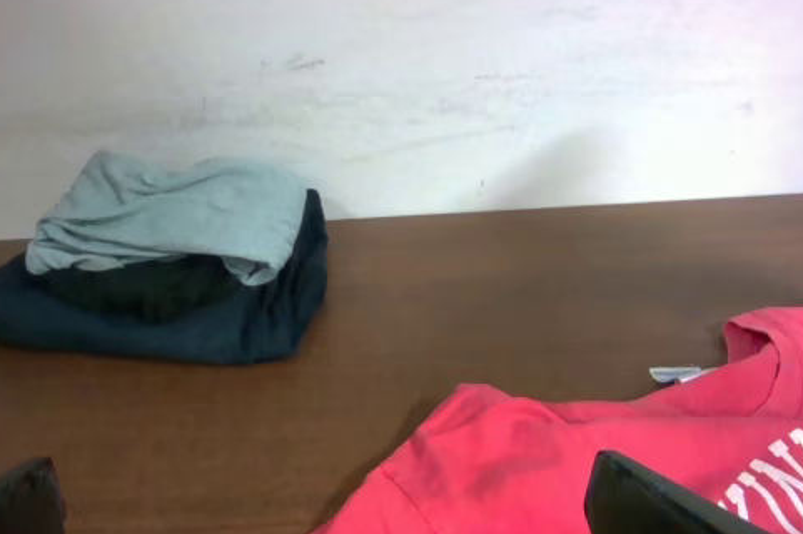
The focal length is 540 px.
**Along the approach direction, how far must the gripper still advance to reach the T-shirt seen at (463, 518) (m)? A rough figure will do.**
0.12 metres

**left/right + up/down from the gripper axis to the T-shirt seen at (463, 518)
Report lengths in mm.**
right 67 millimetres and down 144 millimetres

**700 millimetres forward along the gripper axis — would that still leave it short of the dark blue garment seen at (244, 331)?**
no

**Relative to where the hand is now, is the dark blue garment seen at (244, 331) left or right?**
left

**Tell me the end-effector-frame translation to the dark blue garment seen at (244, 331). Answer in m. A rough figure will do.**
left 0.06 metres, down 0.13 metres and forward 0.27 metres

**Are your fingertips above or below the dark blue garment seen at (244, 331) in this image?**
below

